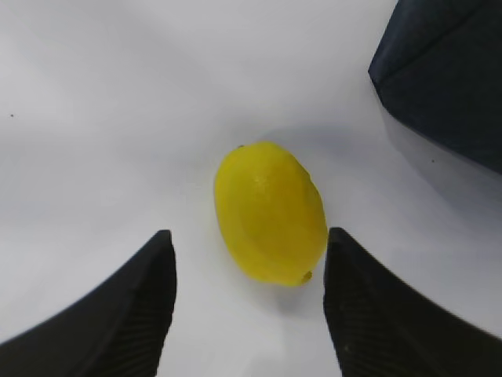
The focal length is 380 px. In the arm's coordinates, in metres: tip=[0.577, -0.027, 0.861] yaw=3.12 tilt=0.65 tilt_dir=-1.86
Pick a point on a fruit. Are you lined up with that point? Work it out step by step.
Fruit: at (271, 213)
Where the gripper would land if lowered vertically: (211, 253)
Gap right in the picture ≈ 0.019 m
Gap up in the picture ≈ 0.017 m
Picture right, in the arm's axes = (cos(yaw), sin(yaw)) = (cos(3.12), sin(3.12)) = (-1.000, 0.022)
Picture up, in the arm's axes = (-sin(yaw), cos(yaw)) = (-0.022, -1.000)
Move = gap right · picture right + gap up · picture up = 0.019 · (-1.000, 0.022) + 0.017 · (-0.022, -1.000) = (-0.019, -0.017) m
New position = tip + move = (0.577, -0.027) + (-0.019, -0.017) = (0.558, -0.044) m
Length of the move = √((-0.019)² + (-0.017)²) = 0.025 m
Lined up (within 0.02 m)? 0.025 ≥ 0.02, so no
